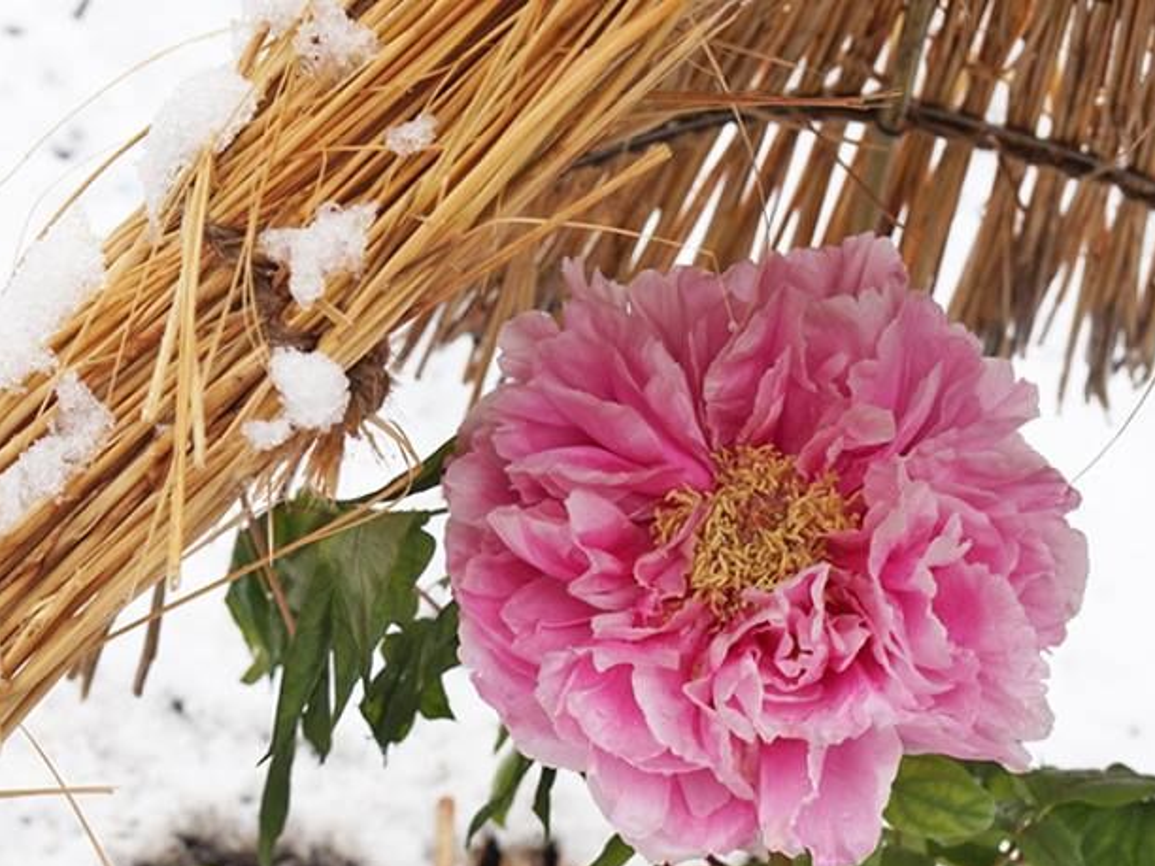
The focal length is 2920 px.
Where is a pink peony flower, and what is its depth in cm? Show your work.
Location: (757, 548)
Edge pixels: (446, 491), (1074, 604)
Apparent size = √((1074 - 446)² + (604 - 491)²) = 638 px
Physical size ≈ 15.3 cm
Depth = focal length × physical size / apparent size = 2920 × 15.3 / 638 = 70.0 cm
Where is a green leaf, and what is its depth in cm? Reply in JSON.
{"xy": [323, 621], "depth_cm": 82.2}
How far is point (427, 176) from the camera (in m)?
0.649
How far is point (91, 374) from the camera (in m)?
0.663
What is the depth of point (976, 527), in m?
0.688
